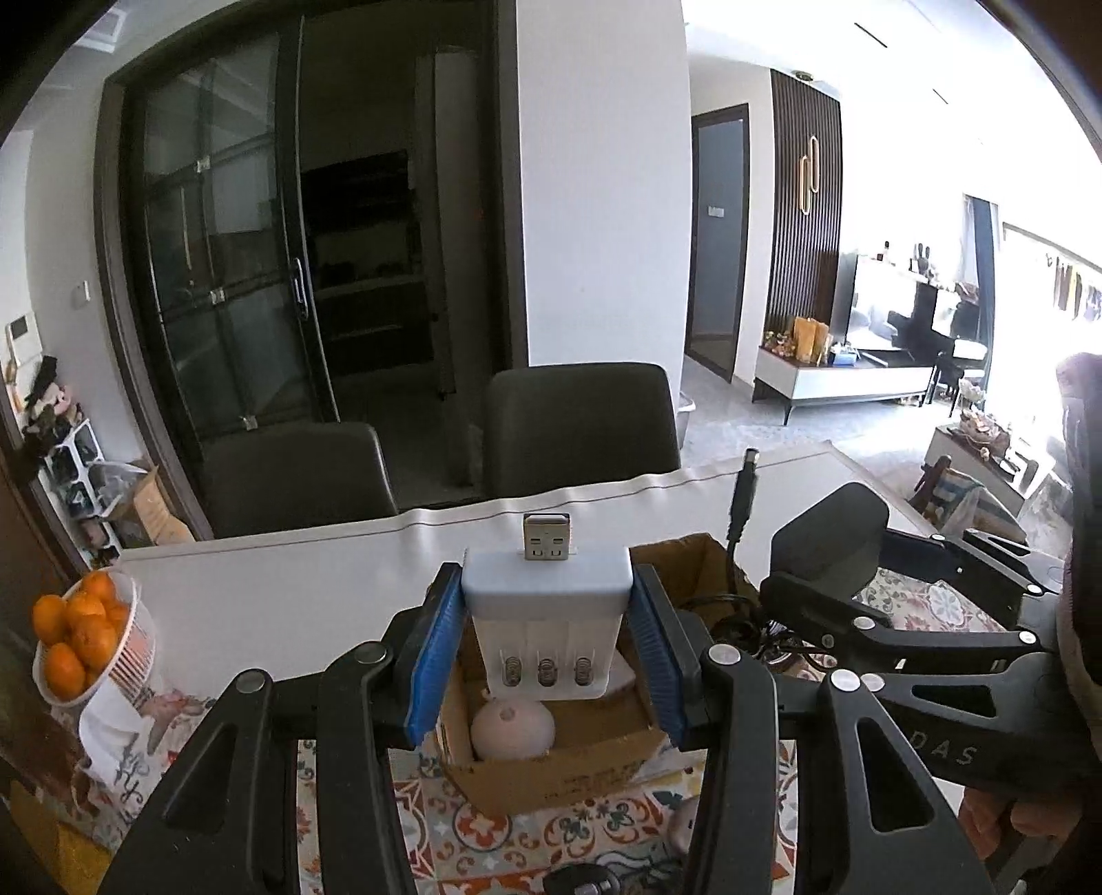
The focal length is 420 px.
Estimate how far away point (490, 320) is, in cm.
150.4
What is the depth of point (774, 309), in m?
2.37
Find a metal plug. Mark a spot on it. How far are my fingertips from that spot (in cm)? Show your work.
Where the fingertips would meet: at (545, 578), depth ≈ 13.1 cm
Metal plug: at (546, 535), depth ≈ 11.2 cm
Ahead = object depth - fingertip depth = 11.2 - 13.1 = -1.9 cm
Right of the fingertips ≈ 0.0 cm
Down from the fingertips ≈ -1.7 cm
Total distance = √(ahead² + right² + down²) = √((-1.9)² + 0.0² + (-1.7)²) = 2.5 cm
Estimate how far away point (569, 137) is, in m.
1.02
